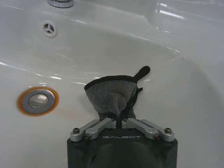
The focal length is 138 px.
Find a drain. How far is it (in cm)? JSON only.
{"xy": [37, 100], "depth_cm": 25.8}
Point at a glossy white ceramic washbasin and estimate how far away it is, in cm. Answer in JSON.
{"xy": [168, 42], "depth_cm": 24.8}
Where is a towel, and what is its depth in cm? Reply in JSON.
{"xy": [110, 94], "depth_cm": 20.7}
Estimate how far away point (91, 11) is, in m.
0.262
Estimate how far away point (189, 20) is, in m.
0.286
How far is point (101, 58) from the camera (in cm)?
26.7
